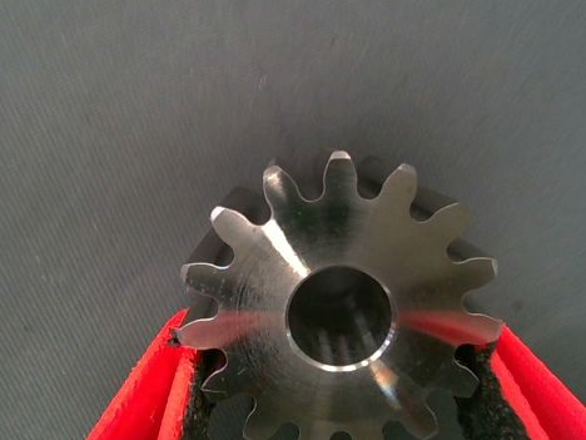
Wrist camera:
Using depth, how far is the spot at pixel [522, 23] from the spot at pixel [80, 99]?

The distance is about 98 mm.

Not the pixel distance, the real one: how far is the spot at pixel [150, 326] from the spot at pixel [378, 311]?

Looks like 58 mm.

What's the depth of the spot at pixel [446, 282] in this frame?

It's 73 mm away.

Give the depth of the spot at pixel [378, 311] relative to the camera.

Roughly 75 mm from the viewpoint.

